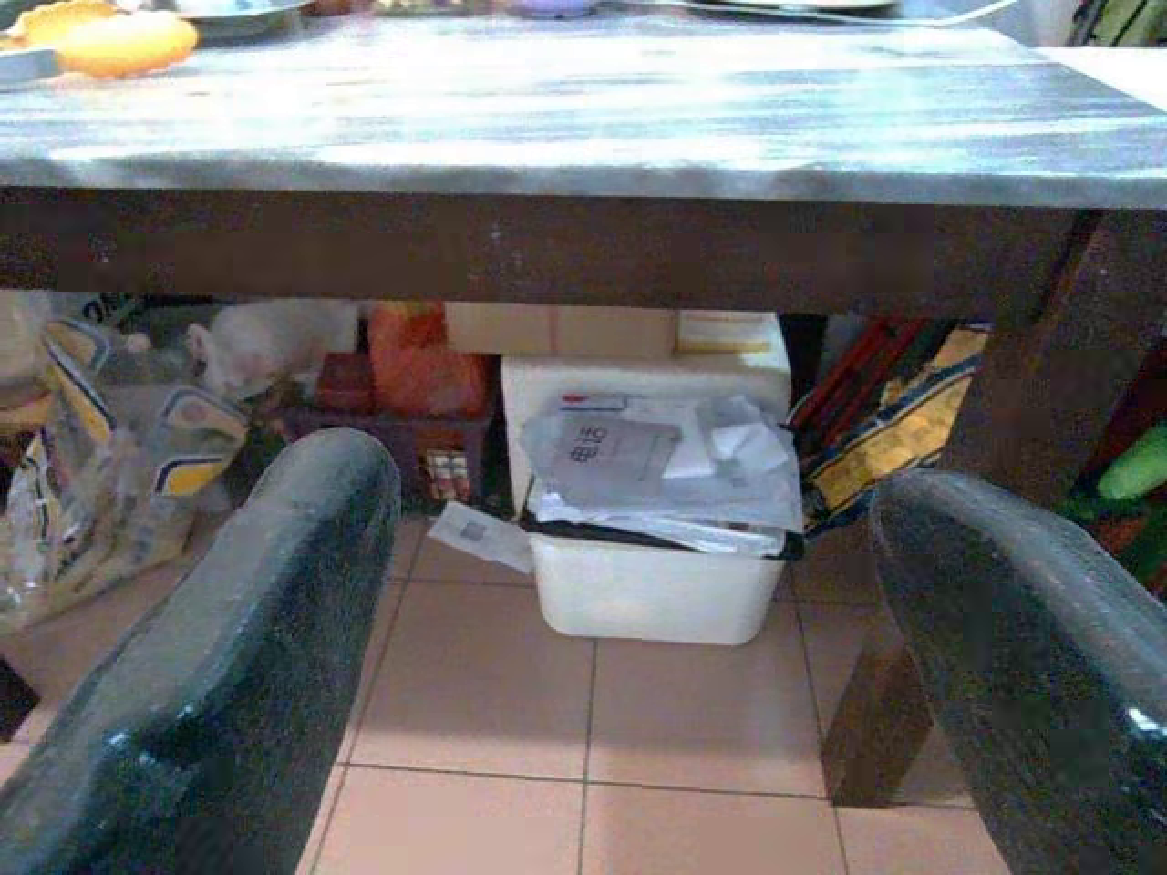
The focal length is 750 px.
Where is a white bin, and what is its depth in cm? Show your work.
Location: (602, 591)
Edge pixels: (537, 582), (766, 607)
Apparent size = √((766 - 537)² + (607 - 582)²) = 230 px
True size ≈ 28.0 cm
Depth = focal length · true size / apparent size = 750 · 28.0 / 230 = 91.3 cm
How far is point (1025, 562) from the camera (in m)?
0.073
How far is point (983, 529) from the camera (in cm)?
8.0
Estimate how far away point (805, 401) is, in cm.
120.3
